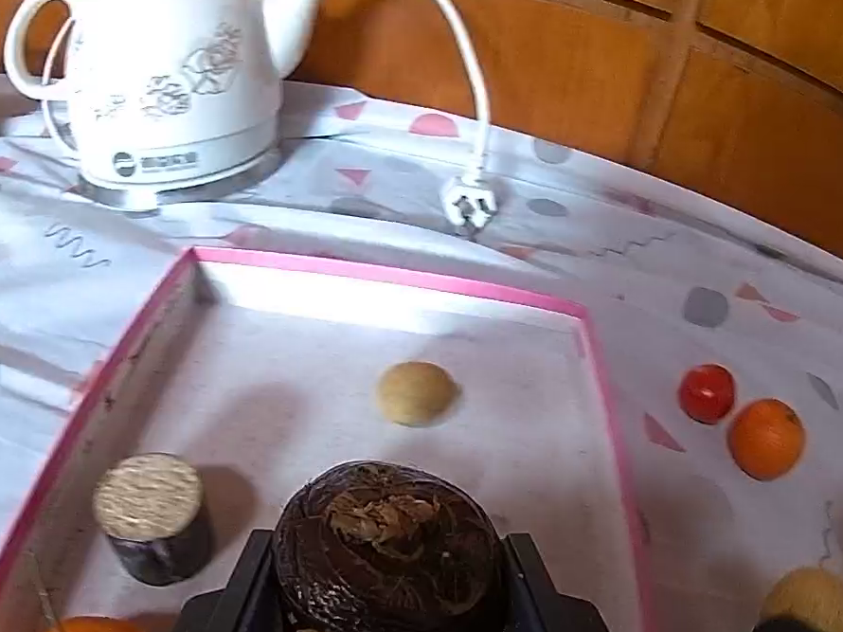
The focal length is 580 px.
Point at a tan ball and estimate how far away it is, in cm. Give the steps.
Position in the image: (417, 391)
Edge pixels: (376, 393), (457, 393)
Apparent size = 457 - 376 = 81 px
Real size ≈ 3.2 cm
Depth = focal length · real size / apparent size = 580 · 3.2 / 81 = 22.9 cm
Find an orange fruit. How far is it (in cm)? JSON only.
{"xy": [769, 430], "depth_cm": 22.9}
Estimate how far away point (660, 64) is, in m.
0.373
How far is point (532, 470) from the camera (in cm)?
22.4
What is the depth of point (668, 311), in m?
0.320
